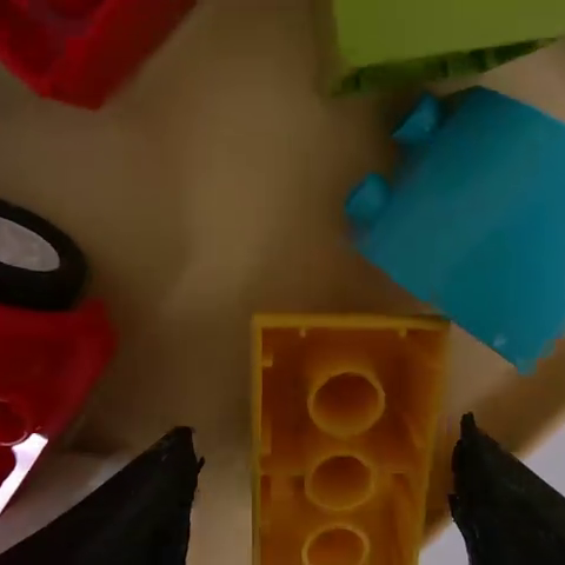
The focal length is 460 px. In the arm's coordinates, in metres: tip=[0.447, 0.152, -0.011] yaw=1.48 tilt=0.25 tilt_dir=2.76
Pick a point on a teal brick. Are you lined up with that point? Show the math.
Teal brick: at (517, 217)
Spot straight below the gripper: (323, 453)
Gap right in the image: about 0.028 m
Gap up in the image: about 0.050 m
Image right, in the arm's axes = (cos(yaw), sin(yaw)) = (cos(1.48), sin(1.48)) = (0.091, 0.996)
Image up, in the arm's axes = (-sin(yaw), cos(yaw)) = (-0.996, 0.091)
Move = gap right * image right + gap up * image up = 0.028 * (0.091, 0.996) + 0.050 * (-0.996, 0.091) = (-0.047, 0.032) m
New position = tip + move = (0.447, 0.152) + (-0.047, 0.032) = (0.400, 0.184) m
Length of the move = sqrt((-0.047)^2 + 0.032^2) = 0.057 m
Lined up (within 0.02 m)? 0.057 >= 0.02, so no
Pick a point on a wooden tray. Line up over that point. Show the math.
Wooden tray: at (205, 152)
Spot straight below the gripper: (323, 453)
Gap right in the image: about -0.022 m
Gap up in the image: about 0.060 m
Image right, in the arm's axes = (cos(yaw), sin(yaw)) = (cos(1.48), sin(1.48)) = (0.091, 0.996)
Image up, in the arm's axes = (-sin(yaw), cos(yaw)) = (-0.996, 0.091)
Move = gap right * image right + gap up * image up = -0.022 * (0.091, 0.996) + 0.060 * (-0.996, 0.091) = (-0.062, -0.016) m
New position = tip + move = (0.447, 0.152) + (-0.062, -0.016) = (0.385, 0.136) m
Length of the move = sqrt((-0.062)^2 + (-0.016)^2) = 0.064 m
Lined up before moving (within 0.02 m)? 0.064 >= 0.02, so no
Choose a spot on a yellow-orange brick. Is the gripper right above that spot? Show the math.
Yellow-orange brick: at (339, 447)
Spot straight below the gripper: (323, 453)
Gap right in the image: about 0.002 m
Gap up in the image: about 0.008 m
Image right, in the arm's axes = (cos(yaw), sin(yaw)) = (cos(1.48), sin(1.48)) = (0.091, 0.996)
Image up, in the arm's axes = (-sin(yaw), cos(yaw)) = (-0.996, 0.091)
Move = gap right * image right + gap up * image up = 0.002 * (0.091, 0.996) + 0.008 * (-0.996, 0.091) = (-0.008, 0.003) m
New position = tip + move = (0.447, 0.152) + (-0.008, 0.003) = (0.439, 0.155) m
Length of the move = sqrt((-0.008)^2 + 0.003^2) = 0.009 m
Lined up (within 0.02 m)? 0.009 < 0.02, so yes
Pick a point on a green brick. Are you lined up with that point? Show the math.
Green brick: at (452, 30)
Spot straight below the gripper: (323, 453)
Gap right in the image: about 0.013 m
Gap up in the image: about 0.073 m
Image right, in the arm's axes = (cos(yaw), sin(yaw)) = (cos(1.48), sin(1.48)) = (0.091, 0.996)
Image up, in the arm's axes = (-sin(yaw), cos(yaw)) = (-0.996, 0.091)
Move = gap right * image right + gap up * image up = 0.013 * (0.091, 0.996) + 0.073 * (-0.996, 0.091) = (-0.072, 0.020) m
New position = tip + move = (0.447, 0.152) + (-0.072, 0.020) = (0.375, 0.172) m
Length of the move = sqrt((-0.072)^2 + 0.020^2) = 0.075 m
Lined up (within 0.02 m)? 0.075 >= 0.02, so no
